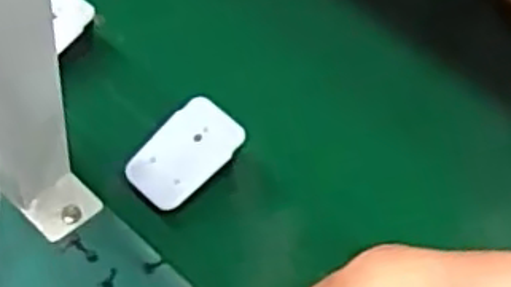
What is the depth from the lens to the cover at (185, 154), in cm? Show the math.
Edge pixels: (226, 113), (142, 197)
True size parallel to the image plane ≈ 7.1 cm
Size in pixels = √((226 − 142)² + (197 − 113)²) = 119 px
Focal length ≈ 890 px
Depth = focal length × true size / size in pixels = 890 × 7.1 / 119 = 53.1 cm
